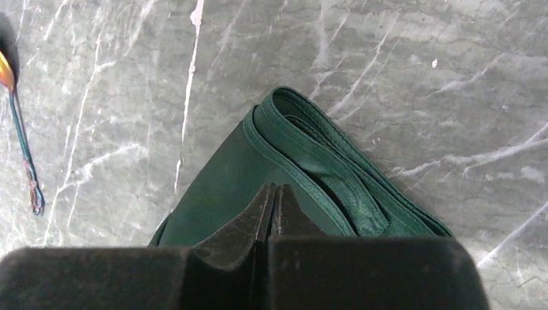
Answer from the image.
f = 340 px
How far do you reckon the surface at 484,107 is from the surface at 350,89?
about 6.2 cm
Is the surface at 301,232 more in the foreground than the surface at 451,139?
yes
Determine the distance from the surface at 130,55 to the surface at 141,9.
about 3.5 cm
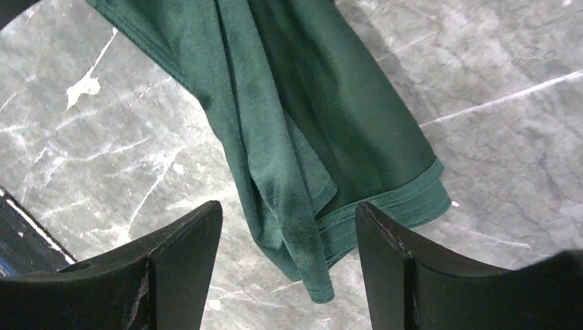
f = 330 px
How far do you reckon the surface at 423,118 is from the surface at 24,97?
about 26.7 cm
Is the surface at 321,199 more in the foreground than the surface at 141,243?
no
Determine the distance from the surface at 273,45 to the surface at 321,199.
about 8.8 cm
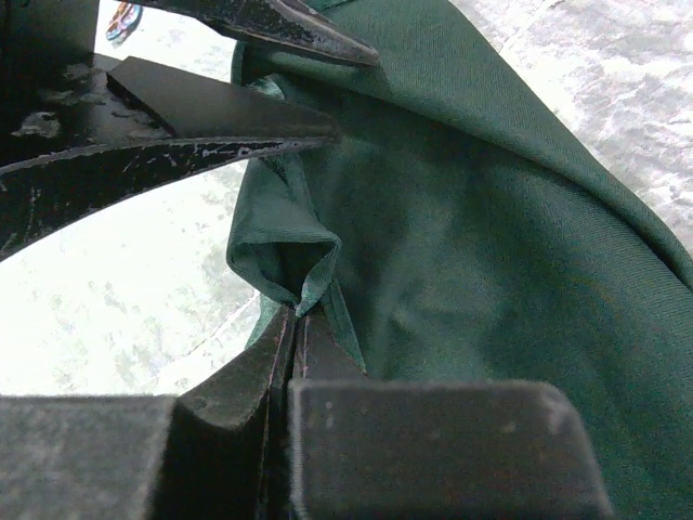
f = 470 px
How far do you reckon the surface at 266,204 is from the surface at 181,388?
about 9.2 cm
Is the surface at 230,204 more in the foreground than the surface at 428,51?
no
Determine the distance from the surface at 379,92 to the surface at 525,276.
about 7.4 cm
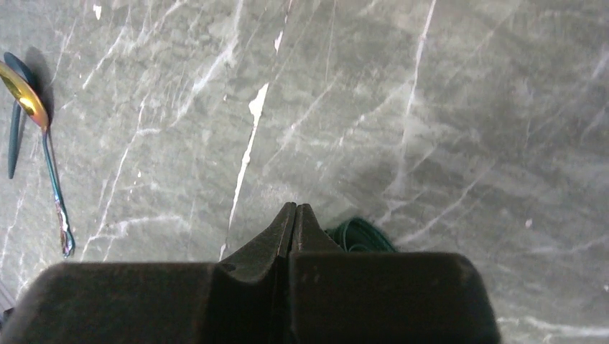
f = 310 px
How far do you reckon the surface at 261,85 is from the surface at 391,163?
about 8.9 cm
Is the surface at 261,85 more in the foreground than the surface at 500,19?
no
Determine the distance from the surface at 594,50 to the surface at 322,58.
about 11.0 cm
